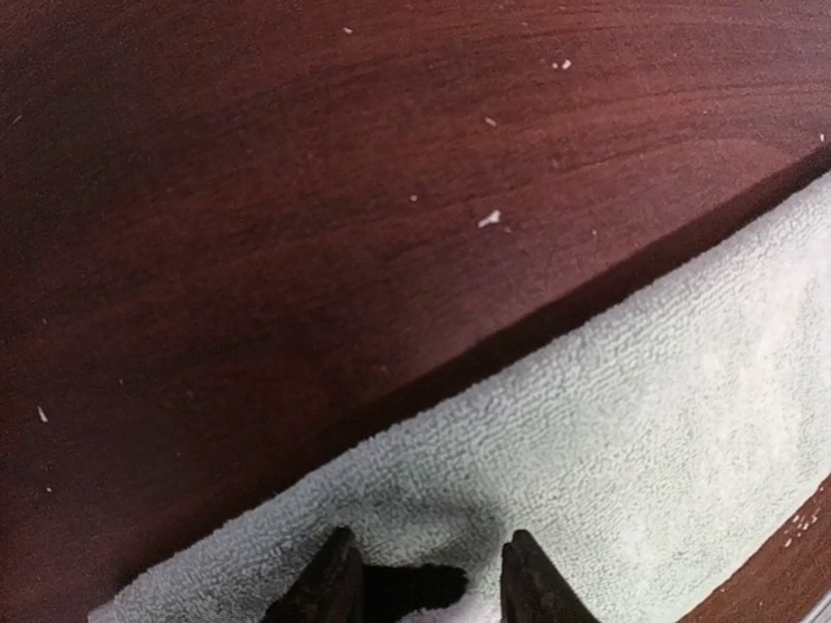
The left/right displacement of the towel located at (656, 440) relative to the tool tip is 6.1 centimetres to the right.
Counting only the direction the gripper points, the towel located at (656, 440) is ahead of the jaw tips by 1.9 centimetres.
